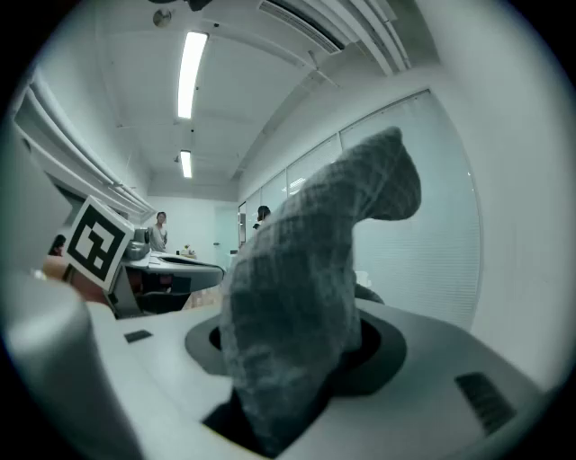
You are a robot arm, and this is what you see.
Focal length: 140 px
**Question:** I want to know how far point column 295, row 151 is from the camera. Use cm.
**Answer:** 205 cm

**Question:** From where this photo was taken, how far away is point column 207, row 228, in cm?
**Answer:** 400 cm

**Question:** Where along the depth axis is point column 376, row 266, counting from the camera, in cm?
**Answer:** 107 cm

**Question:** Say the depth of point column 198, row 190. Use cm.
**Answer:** 391 cm

